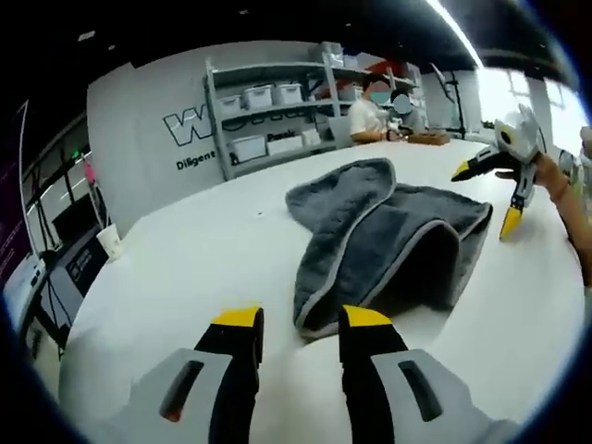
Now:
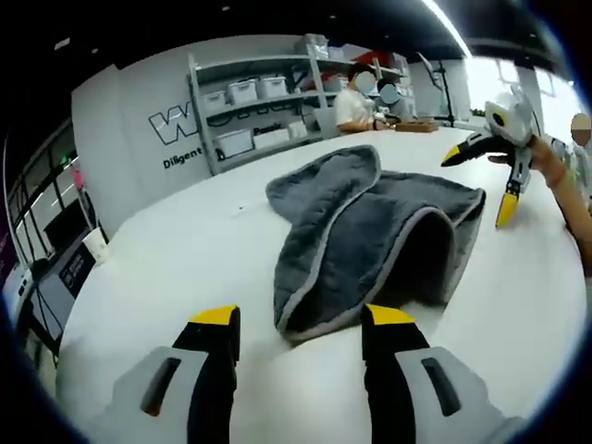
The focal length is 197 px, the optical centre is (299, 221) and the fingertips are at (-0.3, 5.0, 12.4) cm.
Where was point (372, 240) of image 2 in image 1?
[384, 249]
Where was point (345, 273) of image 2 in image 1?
[359, 278]
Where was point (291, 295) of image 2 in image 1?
[310, 296]
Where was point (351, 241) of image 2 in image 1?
[367, 250]
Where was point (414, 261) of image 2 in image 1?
[425, 268]
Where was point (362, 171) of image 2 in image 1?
[377, 183]
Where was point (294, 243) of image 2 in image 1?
[315, 250]
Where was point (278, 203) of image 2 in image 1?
[298, 211]
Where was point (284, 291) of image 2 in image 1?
[303, 292]
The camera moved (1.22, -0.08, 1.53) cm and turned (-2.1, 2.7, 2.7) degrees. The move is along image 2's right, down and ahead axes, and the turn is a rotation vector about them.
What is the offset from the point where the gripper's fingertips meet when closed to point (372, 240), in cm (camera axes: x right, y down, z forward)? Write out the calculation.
Same point in image 1: (384, 249)
Lens distortion: small
Corrected for the turn = (384, 249) rotated by (2.1, -2.7, -2.7) degrees = (374, 237)
Shift in y = 237 - 240 = -3 px, too small to triangulate
Depth by eye ≈ 17.6 cm
Right of the camera ≈ 6.9 cm
Down from the camera ≈ 1.9 cm
Offset = (right, down, depth) - fingertips = (6.9, 1.9, 17.6) - (-0.3, 5.0, 12.4) = (7.2, -3.1, 5.2) cm
Between the fingers? no
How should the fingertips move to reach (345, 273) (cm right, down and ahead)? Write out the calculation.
Same point in image 1: (359, 278)
Lens distortion: small
Corrected for the turn = (359, 278) rotated by (2.1, -2.7, -2.7) degrees = (351, 267)
Shift in x = 351 - 345 = 6 px, too small to triangulate
Depth by eye ≈ 16.6 cm
Right of the camera ≈ 4.1 cm
Down from the camera ≈ 4.6 cm
Offset = (right, down, depth) - fingertips = (4.1, 4.6, 16.6) - (-0.3, 5.0, 12.4) = (4.4, -0.4, 4.2) cm
Between the fingers? no
